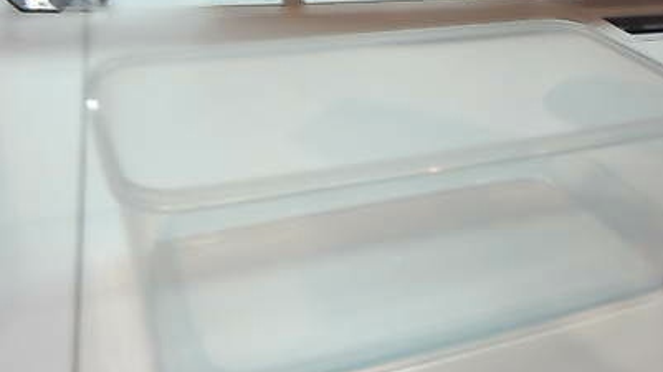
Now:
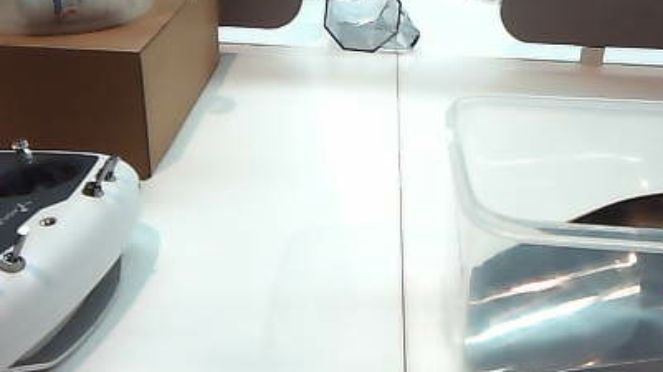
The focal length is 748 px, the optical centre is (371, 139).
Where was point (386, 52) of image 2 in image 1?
[72, 10]
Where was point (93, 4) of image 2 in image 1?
out of view
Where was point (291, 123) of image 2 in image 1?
out of view
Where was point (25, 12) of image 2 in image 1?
out of view
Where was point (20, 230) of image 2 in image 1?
out of view
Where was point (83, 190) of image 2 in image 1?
out of view
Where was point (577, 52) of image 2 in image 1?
out of view
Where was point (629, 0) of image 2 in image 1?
out of view
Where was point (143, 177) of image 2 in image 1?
out of view
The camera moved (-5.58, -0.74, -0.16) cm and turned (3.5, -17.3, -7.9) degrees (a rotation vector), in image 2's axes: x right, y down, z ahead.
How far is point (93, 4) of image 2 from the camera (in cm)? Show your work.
Match in image 1: out of view, so can't triangulate
Estimated depth ≈ 49.6 cm
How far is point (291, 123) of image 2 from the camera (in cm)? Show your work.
Match in image 1: out of view, so can't triangulate
Estimated depth ≈ 60.3 cm
